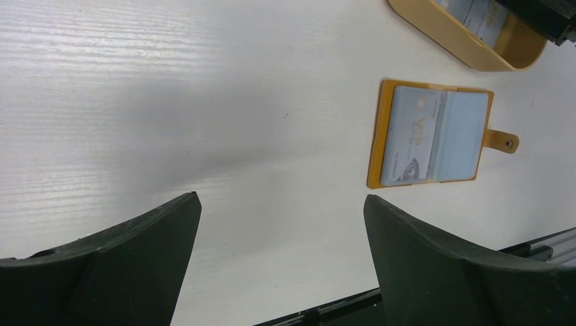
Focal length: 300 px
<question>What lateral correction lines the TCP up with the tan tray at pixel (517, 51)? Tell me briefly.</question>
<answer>About 235 millimetres to the right, I think.</answer>
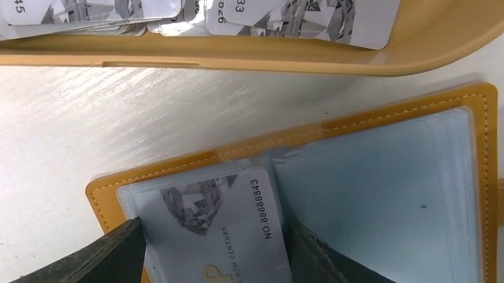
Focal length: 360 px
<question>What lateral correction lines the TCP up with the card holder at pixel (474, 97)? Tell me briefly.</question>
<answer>About 92 millimetres to the right, I think.</answer>
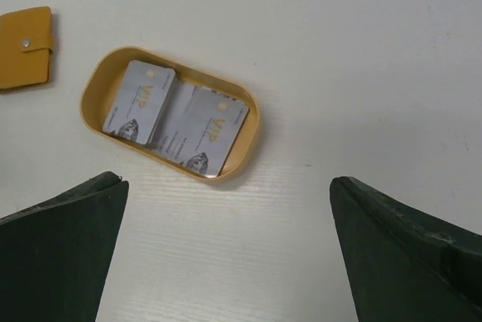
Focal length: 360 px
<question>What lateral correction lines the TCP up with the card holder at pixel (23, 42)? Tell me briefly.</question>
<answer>About 255 millimetres to the left, I think.</answer>
